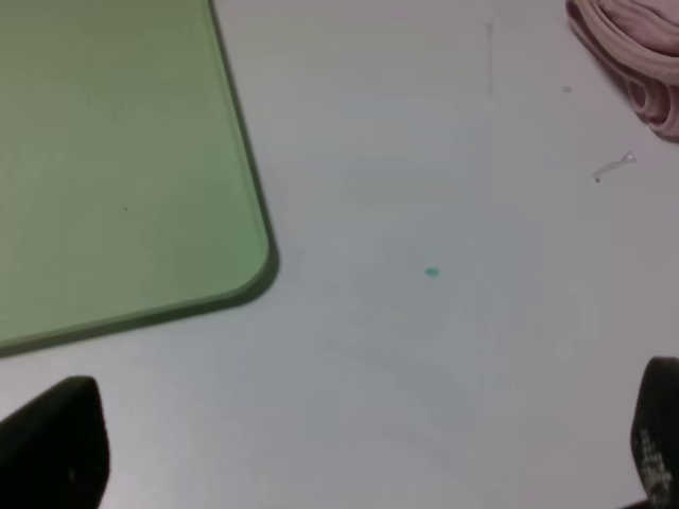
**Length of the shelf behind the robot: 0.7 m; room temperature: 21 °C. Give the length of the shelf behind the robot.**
0.7 m

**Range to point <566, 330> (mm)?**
388

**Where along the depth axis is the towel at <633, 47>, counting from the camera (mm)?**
477

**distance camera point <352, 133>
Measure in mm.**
468

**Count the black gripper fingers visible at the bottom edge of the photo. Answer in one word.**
Two

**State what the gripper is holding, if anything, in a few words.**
Nothing

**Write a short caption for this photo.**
Green tray and pink cloth on a white table

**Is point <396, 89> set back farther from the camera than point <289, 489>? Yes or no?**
Yes

